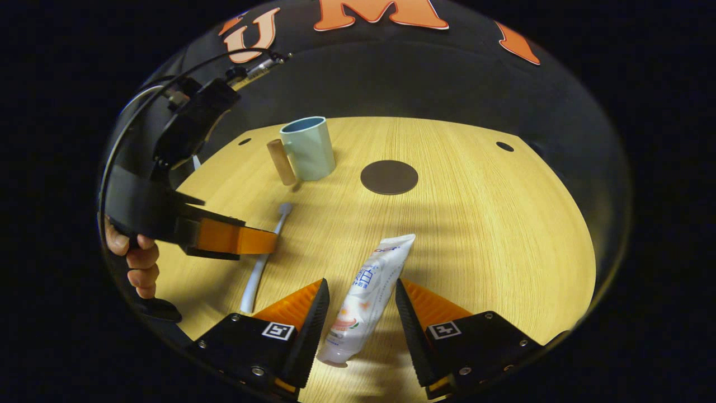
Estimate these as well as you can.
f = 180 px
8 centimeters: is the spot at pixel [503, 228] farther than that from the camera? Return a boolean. True
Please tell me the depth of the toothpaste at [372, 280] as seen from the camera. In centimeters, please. 13.5
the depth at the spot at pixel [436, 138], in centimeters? 38.0
